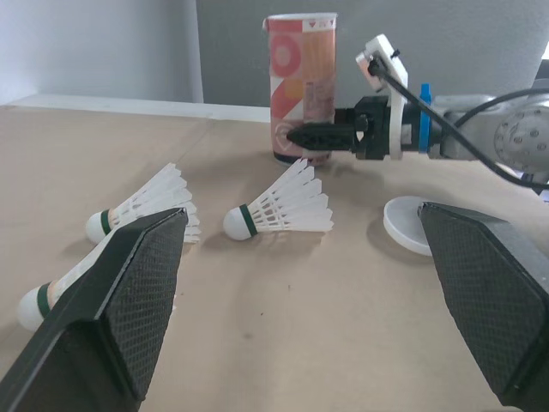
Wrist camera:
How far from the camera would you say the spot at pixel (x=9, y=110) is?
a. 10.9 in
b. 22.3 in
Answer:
b
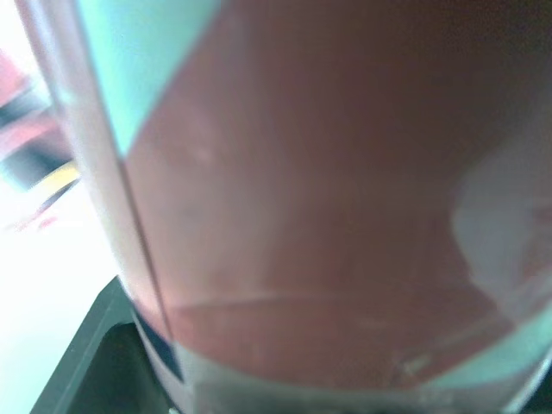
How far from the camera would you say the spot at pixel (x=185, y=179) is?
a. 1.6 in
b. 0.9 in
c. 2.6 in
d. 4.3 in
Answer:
c
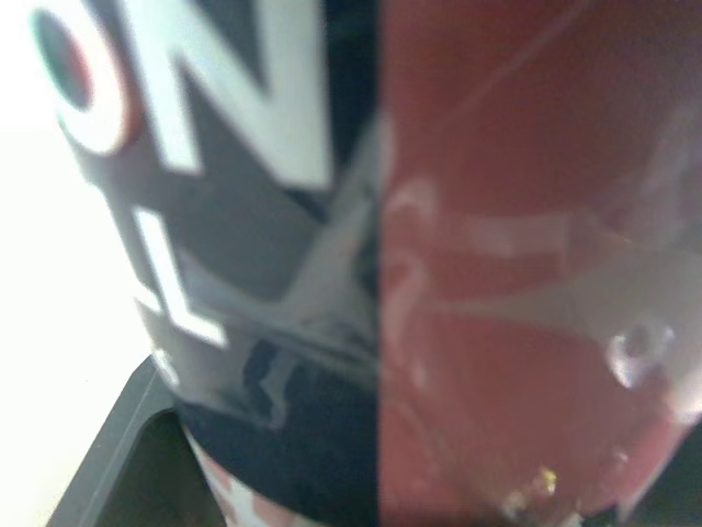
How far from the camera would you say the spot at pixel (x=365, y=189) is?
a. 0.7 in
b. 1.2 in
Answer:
b
